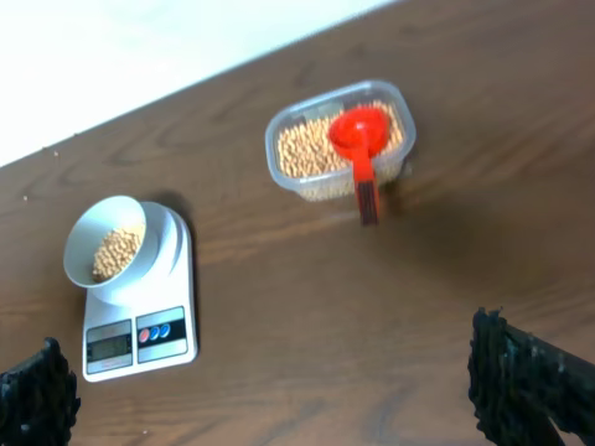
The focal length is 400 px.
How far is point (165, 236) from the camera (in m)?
0.510
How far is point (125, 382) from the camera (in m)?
0.478
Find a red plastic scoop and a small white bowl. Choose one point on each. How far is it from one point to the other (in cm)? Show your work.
Red plastic scoop: pixel (361, 125), depth ≈ 44.2 cm
Small white bowl: pixel (115, 212), depth ≈ 52.1 cm
Offset in the image plane ≈ 31.2 cm
Depth offset = 52.1 - 44.2 = 7.9 cm
Distance = √(offset in the image plane² + depth offset²) = √(31.2² + 7.9²) = 32.2 cm
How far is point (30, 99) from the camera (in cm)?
68.6
